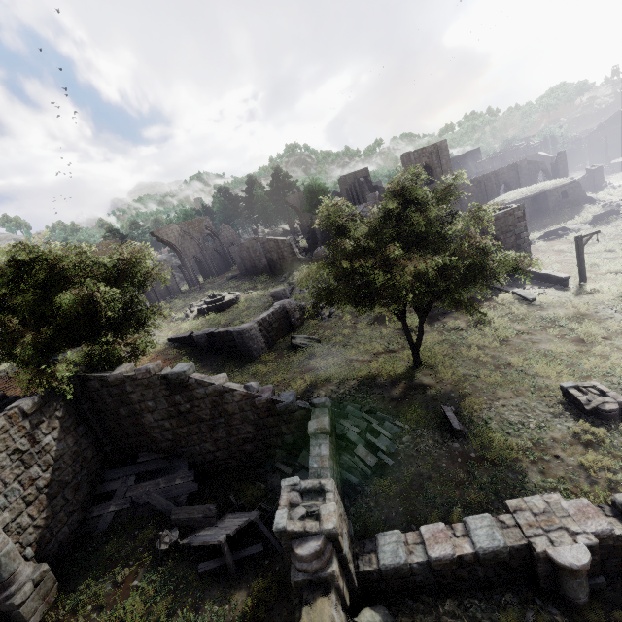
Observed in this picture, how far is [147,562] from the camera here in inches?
374

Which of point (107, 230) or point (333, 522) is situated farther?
point (107, 230)

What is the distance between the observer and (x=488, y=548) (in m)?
7.03

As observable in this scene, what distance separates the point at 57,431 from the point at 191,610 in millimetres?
7634

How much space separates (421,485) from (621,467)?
5.90 m

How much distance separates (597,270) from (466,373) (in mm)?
16729

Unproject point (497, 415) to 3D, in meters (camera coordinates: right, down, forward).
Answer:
(7.39, 4.15, 12.34)

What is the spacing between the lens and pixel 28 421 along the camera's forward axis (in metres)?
10.4

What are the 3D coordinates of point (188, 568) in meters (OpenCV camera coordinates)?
(-3.64, 7.61, 9.21)

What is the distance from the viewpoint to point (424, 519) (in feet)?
30.3

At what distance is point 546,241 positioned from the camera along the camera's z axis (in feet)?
102

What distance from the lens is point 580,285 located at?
20.3 m

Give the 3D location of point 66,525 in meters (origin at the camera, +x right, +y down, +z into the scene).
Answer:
(-8.38, 7.35, 10.66)

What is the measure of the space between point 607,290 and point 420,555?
1967cm

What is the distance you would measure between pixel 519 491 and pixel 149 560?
11.6 m

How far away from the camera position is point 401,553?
7.47 m

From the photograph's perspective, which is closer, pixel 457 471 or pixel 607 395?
pixel 457 471

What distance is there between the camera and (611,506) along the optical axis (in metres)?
7.37

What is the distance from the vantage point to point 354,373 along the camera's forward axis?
687 inches

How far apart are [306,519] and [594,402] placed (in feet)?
36.6

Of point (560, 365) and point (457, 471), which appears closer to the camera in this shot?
point (457, 471)

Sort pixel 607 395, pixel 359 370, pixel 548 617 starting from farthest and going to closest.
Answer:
pixel 359 370 → pixel 607 395 → pixel 548 617

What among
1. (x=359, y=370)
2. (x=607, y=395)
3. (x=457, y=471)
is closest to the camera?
(x=457, y=471)
